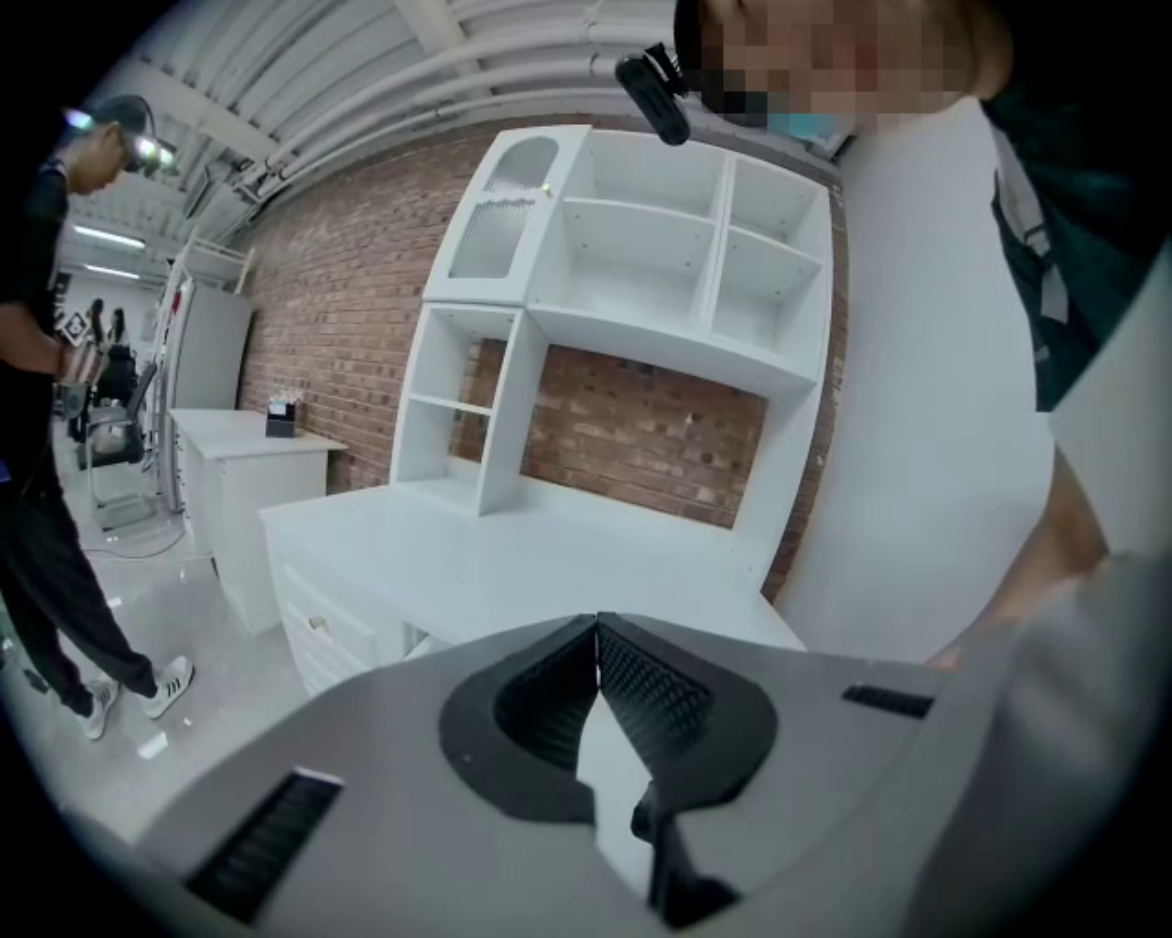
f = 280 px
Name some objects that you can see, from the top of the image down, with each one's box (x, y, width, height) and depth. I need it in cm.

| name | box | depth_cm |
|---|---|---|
| white cabinet | [529, 198, 187, 135] | 75.7 |
| white cabinet | [711, 229, 117, 152] | 68.1 |
| white cabinet | [392, 304, 156, 211] | 63.4 |

